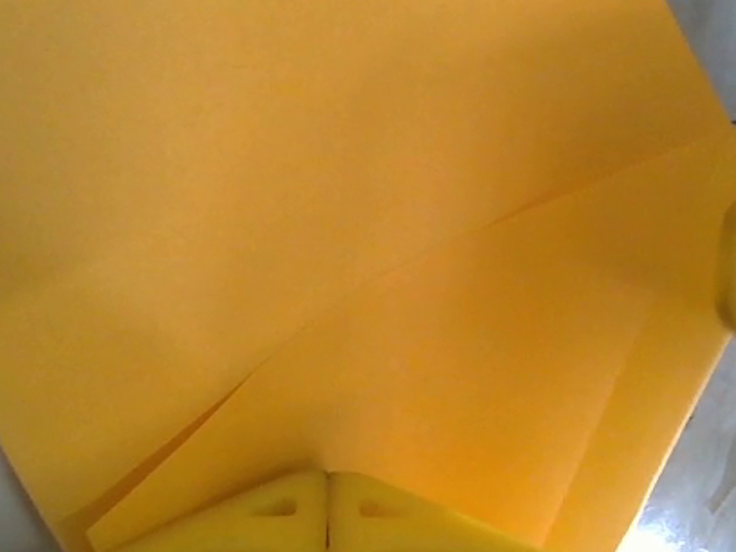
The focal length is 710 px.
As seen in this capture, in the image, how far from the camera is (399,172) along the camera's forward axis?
3.62 inches

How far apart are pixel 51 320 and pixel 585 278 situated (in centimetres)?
8.3

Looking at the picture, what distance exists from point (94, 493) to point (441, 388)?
5.2 centimetres

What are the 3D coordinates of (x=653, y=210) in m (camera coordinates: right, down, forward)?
(0.042, -0.010, 0.108)

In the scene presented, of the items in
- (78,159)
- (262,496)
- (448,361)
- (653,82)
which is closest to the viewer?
(78,159)

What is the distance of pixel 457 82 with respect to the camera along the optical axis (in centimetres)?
9.6

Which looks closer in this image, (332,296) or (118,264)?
(118,264)

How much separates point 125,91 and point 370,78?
0.03m

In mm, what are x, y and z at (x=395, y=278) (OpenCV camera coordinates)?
(4, 0, 95)

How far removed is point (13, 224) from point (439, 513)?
5.3 centimetres

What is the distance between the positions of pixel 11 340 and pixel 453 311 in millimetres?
62

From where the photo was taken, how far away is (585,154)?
122mm

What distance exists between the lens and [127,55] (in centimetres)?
6.3

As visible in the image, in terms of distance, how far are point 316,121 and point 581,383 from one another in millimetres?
70

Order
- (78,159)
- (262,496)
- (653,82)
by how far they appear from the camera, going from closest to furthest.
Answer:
(78,159)
(262,496)
(653,82)

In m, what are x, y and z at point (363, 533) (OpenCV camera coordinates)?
(-0.001, 0.027, 0.075)

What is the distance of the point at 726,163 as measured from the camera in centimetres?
10.5

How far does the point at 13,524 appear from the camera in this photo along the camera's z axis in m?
0.07

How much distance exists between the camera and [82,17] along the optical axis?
59 millimetres

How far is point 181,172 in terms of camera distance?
0.230 ft

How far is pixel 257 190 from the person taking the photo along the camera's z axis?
7.7cm

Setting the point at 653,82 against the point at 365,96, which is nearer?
the point at 365,96

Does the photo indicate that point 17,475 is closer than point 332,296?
Yes
